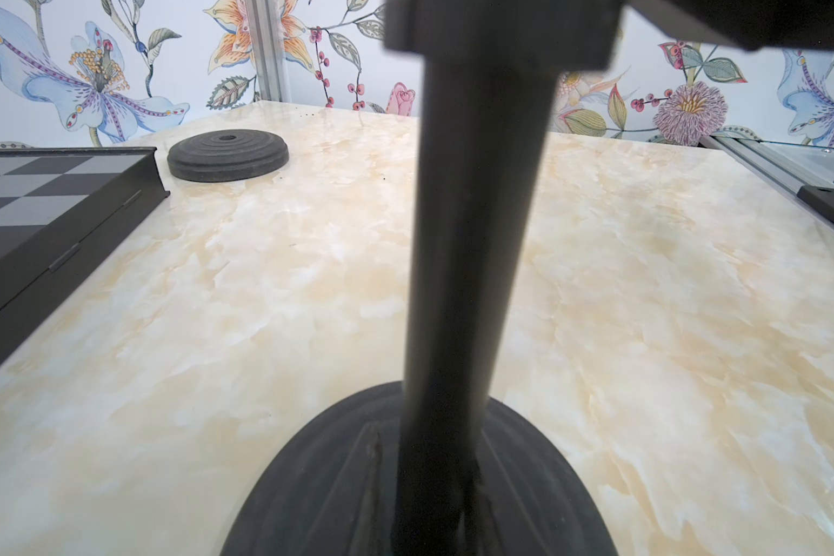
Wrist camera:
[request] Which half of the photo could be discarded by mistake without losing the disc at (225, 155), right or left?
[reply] Right
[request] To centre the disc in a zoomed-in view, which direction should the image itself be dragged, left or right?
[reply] Right
